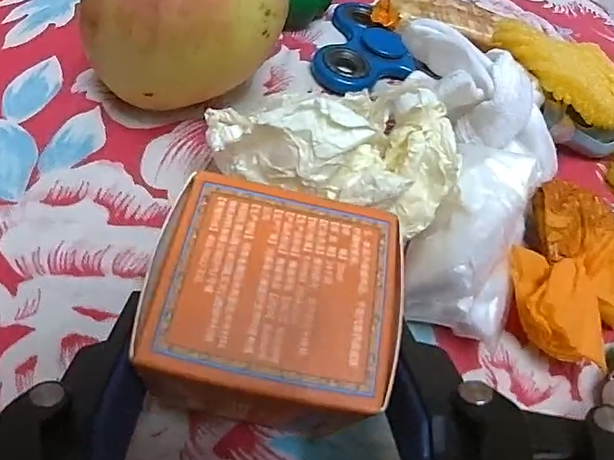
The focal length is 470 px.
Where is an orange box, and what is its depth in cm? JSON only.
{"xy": [273, 296], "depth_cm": 8.7}
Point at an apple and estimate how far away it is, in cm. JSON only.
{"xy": [184, 4], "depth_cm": 12.9}
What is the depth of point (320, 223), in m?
0.096
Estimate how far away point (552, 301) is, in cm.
12.1
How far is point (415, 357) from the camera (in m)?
0.088
